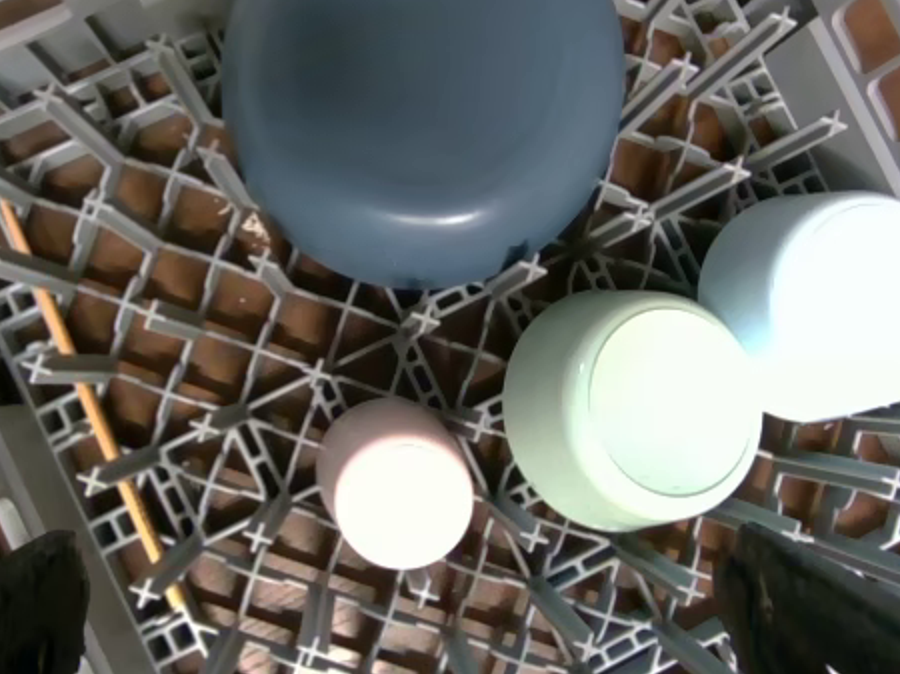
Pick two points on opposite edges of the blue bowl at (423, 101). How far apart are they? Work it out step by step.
Physical size ≈ 17.3 cm
Edges: (233, 139), (613, 139)
Size in pixels = 613 - 233 = 380 px
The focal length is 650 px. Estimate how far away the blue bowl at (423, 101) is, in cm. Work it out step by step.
Distance = focal length * physical size / size in pixels = 650 * 17.3 / 380 = 29.6 cm
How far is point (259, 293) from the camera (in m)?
0.367
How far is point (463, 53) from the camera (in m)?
0.280
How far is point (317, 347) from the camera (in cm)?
36.5
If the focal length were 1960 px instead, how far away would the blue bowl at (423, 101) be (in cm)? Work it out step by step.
Distance = focal length * physical size / size in pixels = 1960 * 17.3 / 380 = 89.2 cm
